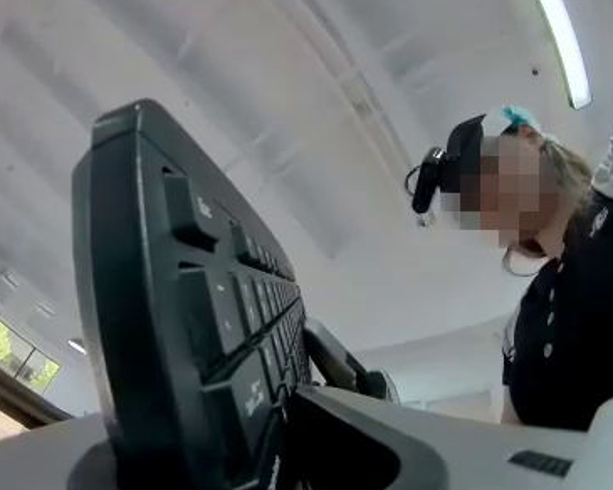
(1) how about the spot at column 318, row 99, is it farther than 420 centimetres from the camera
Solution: no
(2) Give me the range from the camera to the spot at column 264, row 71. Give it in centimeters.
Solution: approximately 216 centimetres
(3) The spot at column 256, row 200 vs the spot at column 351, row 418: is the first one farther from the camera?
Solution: yes
